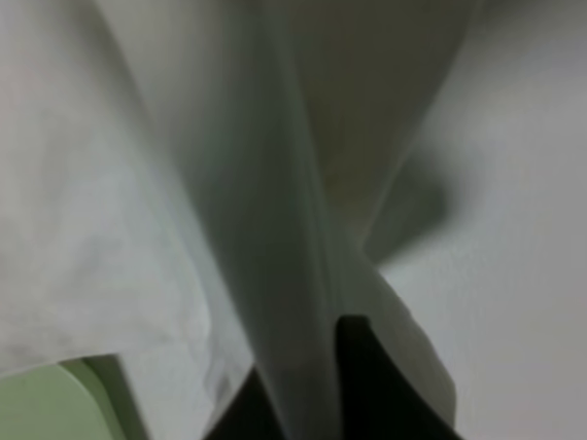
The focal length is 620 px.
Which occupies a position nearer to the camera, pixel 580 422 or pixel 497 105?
pixel 497 105

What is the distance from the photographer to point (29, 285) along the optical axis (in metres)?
0.219

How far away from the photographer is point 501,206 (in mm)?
186

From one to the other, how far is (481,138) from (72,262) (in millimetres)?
139

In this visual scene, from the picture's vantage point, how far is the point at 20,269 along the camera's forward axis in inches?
8.56

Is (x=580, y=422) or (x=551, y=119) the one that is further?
(x=580, y=422)

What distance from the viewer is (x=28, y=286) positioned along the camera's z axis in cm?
21.9

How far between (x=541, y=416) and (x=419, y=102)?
0.125 meters

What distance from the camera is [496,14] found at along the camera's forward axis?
16.2cm

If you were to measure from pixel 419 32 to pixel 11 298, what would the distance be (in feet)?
0.534

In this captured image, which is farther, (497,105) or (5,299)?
(5,299)

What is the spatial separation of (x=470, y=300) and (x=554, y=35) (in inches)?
3.31

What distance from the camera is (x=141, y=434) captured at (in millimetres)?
247

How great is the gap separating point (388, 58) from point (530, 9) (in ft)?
0.121

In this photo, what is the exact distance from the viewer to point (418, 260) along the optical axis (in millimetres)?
197

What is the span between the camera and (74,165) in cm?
20.3

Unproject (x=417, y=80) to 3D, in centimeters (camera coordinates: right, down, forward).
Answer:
(3.4, -3.8, 17.1)

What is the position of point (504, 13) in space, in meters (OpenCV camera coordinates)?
(0.054, -0.053, 0.161)

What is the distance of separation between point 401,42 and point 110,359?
0.495 ft

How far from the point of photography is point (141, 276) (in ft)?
0.707

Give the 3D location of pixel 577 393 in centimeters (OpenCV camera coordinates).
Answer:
(9.7, 5.9, 21.8)
